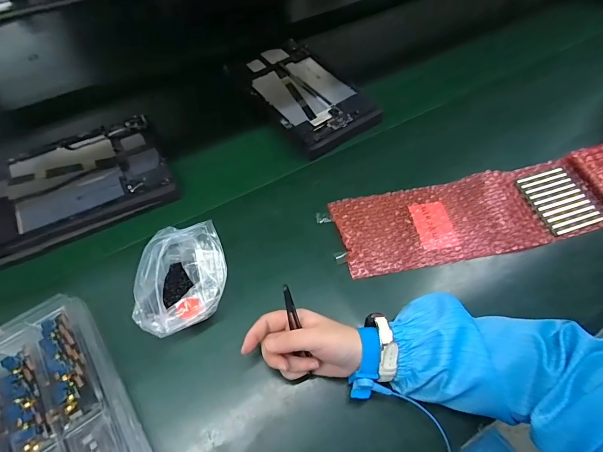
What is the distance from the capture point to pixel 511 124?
74.1cm

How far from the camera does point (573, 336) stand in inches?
12.72

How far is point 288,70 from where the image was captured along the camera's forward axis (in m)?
0.620

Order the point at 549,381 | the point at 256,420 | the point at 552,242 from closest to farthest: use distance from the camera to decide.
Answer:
1. the point at 549,381
2. the point at 256,420
3. the point at 552,242

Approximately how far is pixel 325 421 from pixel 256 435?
71mm

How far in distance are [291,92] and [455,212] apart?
1.069 ft

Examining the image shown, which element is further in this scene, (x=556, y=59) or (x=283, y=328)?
(x=556, y=59)

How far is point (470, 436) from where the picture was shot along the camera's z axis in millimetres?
357

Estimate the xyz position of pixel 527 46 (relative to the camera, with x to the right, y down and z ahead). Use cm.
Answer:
(56.1, -44.6, 87.9)

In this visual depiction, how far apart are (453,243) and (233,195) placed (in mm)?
308

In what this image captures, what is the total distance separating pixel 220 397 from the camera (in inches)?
14.78

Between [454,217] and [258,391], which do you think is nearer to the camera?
[258,391]

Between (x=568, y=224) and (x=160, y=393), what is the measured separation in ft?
1.834

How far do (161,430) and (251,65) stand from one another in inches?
22.66

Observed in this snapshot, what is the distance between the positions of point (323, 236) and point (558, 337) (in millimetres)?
271

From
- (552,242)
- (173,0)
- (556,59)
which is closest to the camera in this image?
(552,242)

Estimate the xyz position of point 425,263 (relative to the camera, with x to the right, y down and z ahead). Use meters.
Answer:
(0.160, 0.048, 0.457)

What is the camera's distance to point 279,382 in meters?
0.381

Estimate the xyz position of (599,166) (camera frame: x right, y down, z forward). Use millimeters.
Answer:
(456, -90, 540)

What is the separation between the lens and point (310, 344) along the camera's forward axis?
1.082 feet

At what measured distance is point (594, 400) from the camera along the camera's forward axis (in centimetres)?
29.0

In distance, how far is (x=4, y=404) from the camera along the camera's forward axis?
341 millimetres

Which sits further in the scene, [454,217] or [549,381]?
[454,217]
